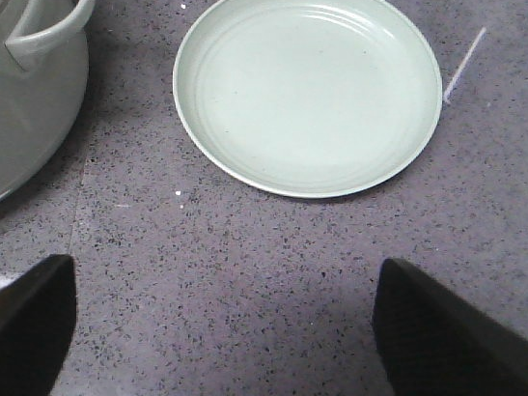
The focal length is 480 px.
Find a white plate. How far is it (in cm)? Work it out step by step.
Pixel: (306, 83)
Endpoints: (173, 87), (440, 87)
Span in pixels = 440 − 173 = 267 px
Real span ≈ 19.4 cm
Depth = focal length × real span ÷ span in pixels = 480 × 19.4 ÷ 267 = 34.9 cm
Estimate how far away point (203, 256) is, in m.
0.329
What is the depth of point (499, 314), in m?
0.311
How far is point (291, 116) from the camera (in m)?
0.363
